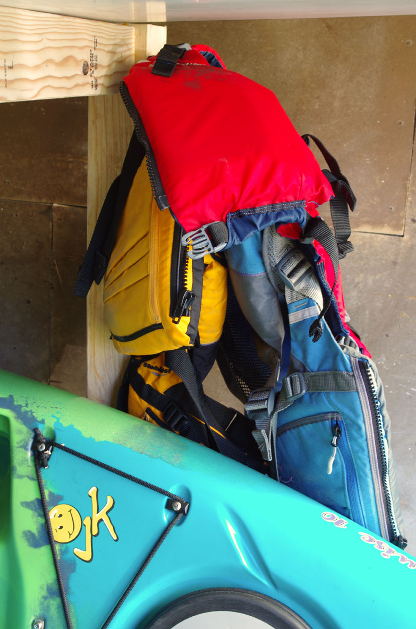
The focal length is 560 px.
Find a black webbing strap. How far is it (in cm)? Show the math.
Pixel: (109, 222)
Opposite edges: (81, 296), (136, 136)
Size in pixels = √((136 - 81)² + (296 - 136)²) = 169 px
True size ≈ 25.4 cm
Depth = focal length × true size / size in pixels = 560 × 25.4 / 169 = 84.2 cm
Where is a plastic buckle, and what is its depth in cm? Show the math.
Pixel: (201, 243)
Opposite edges: (182, 240), (225, 247)
Size in pixels = √((225 - 182)² + (247 - 240)²) = 44 px
True size ≈ 5.2 cm
Depth = focal length × true size / size in pixels = 560 × 5.2 / 44 = 66.2 cm
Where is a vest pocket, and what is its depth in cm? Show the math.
Pixel: (320, 460)
Opposite edges: (293, 421), (363, 524)
Size in pixels = √((363 - 293)² + (524 - 421)²) = 125 px
True size ≈ 17.1 cm
Depth = focal length × true size / size in pixels = 560 × 17.1 / 125 = 76.6 cm
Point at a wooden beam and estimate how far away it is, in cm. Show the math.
Pixel: (99, 182)
Opposite edges: (96, 399), (137, 24)
Size in pixels = √((137 - 96)² + (399 - 24)²) = 377 px
True size ≈ 59.5 cm
Depth = focal length × true size / size in pixels = 560 × 59.5 / 377 = 88.4 cm
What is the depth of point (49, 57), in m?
0.679
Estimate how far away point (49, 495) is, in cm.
71.5
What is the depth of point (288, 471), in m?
0.810
